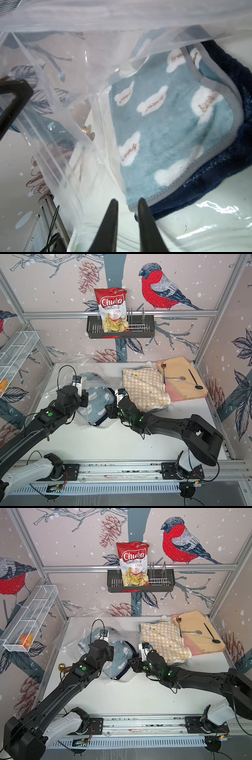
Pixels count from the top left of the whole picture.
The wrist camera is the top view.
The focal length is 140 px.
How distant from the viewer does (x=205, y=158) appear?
0.186 m

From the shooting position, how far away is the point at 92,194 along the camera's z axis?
0.373m

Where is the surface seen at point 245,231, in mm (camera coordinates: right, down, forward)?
(133, 110, 159)

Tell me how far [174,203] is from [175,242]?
0.052 meters

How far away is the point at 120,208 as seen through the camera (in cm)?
29.0

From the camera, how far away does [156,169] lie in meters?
0.215

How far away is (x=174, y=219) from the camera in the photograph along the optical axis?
213 millimetres

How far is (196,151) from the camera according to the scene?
191 mm

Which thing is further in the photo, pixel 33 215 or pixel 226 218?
pixel 33 215

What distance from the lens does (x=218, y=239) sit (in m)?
0.172

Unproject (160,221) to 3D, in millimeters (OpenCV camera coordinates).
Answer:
(55, 142, 226)

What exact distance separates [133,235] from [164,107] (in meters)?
0.215

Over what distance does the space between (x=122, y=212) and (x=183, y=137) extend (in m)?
0.188

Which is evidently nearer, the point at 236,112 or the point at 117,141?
the point at 236,112

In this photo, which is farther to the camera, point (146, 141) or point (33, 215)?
point (33, 215)

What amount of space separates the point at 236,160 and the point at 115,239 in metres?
0.162

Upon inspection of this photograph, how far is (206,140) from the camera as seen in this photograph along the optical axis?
0.611 ft

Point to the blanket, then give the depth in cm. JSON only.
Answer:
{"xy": [174, 122], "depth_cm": 21.6}
